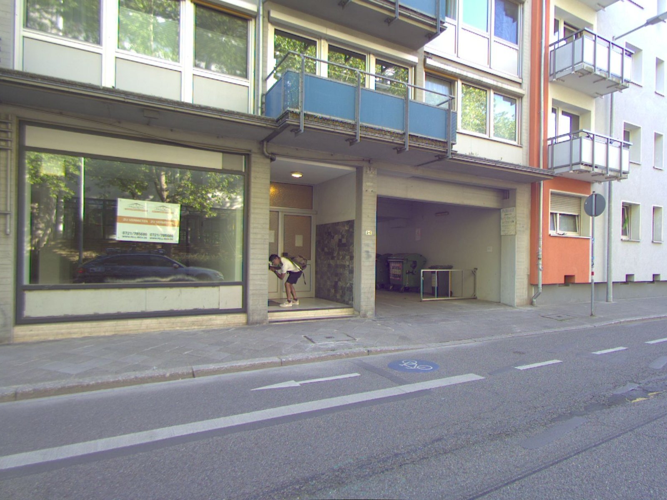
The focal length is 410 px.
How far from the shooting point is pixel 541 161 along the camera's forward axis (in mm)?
12064

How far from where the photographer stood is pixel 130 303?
7482 mm

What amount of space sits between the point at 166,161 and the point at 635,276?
16.0m

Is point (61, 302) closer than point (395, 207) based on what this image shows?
Yes

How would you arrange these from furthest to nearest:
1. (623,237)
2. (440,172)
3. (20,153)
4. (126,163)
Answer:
1. (623,237)
2. (440,172)
3. (126,163)
4. (20,153)

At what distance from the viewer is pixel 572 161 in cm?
1134

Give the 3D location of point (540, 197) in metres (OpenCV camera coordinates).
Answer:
(6.29, -1.52, 12.07)

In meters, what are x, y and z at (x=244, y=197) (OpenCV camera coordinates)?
(-1.75, -1.00, 8.29)

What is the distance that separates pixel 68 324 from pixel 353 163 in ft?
20.5

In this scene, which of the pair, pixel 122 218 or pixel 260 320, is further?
pixel 260 320

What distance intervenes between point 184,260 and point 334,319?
1030 centimetres

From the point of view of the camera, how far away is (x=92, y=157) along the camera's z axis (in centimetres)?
739

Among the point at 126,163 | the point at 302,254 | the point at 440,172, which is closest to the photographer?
the point at 126,163

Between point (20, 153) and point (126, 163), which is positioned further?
point (126, 163)

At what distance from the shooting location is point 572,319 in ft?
32.2

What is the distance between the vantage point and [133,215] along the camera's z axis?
750 cm

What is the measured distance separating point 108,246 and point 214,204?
11.2 m

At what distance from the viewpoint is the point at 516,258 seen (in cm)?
1183

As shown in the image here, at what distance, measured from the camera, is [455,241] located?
46.5 feet

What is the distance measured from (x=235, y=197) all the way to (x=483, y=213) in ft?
26.6

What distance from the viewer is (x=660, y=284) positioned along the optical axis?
15.7 m

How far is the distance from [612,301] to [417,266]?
6.46 m

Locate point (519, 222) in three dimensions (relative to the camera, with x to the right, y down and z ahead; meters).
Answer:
(5.55, -0.79, 11.91)
